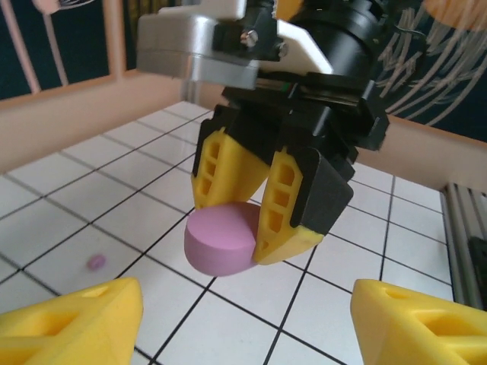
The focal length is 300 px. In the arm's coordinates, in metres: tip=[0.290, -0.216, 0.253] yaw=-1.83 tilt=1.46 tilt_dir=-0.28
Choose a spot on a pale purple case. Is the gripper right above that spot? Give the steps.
Pale purple case: at (220, 243)
Where the gripper would land: below the image
Error right in the image: about -0.009 m
Error up in the image: about 0.053 m
Image right, in the arm's axes = (cos(yaw), sin(yaw)) = (cos(-1.83), sin(-1.83)) = (-0.256, -0.967)
Image up, in the arm's axes = (-sin(yaw), cos(yaw)) = (0.967, -0.256)
Move = error right * image right + error up * image up = -0.009 * (-0.256, -0.967) + 0.053 * (0.967, -0.256) = (0.054, -0.005) m
Target = tip + move = (0.290, -0.216) + (0.054, -0.005) = (0.344, -0.221) m
Length of the move = sqrt(0.054^2 + (-0.005)^2) = 0.054 m
Lined up (within 0.02 m)? 0.054 >= 0.02, so no
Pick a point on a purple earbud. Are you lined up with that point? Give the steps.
Purple earbud: at (96, 263)
Where the gripper would land: below the image
Error right in the image: about -0.158 m
Error up in the image: about 0.201 m
Image right, in the arm's axes = (cos(yaw), sin(yaw)) = (cos(-1.83), sin(-1.83)) = (-0.256, -0.967)
Image up, in the arm's axes = (-sin(yaw), cos(yaw)) = (0.967, -0.256)
Move = error right * image right + error up * image up = -0.158 * (-0.256, -0.967) + 0.201 * (0.967, -0.256) = (0.235, 0.101) m
Target = tip + move = (0.290, -0.216) + (0.235, 0.101) = (0.525, -0.115) m
Length of the move = sqrt(0.235^2 + 0.101^2) = 0.256 m
Lined up (within 0.02 m)? 0.256 >= 0.02, so no
